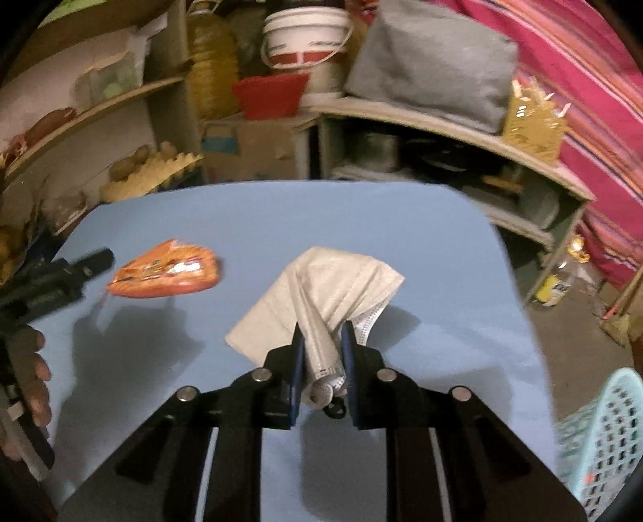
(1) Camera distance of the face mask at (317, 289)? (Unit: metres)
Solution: 0.125 m
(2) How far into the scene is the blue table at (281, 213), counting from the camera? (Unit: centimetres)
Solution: 28.7 cm
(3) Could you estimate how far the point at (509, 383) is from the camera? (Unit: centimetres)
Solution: 13.5 cm
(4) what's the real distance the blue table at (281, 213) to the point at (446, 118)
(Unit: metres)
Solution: 0.524 m
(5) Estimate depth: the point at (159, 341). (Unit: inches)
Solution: 6.8 in
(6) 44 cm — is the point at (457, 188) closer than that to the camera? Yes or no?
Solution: no
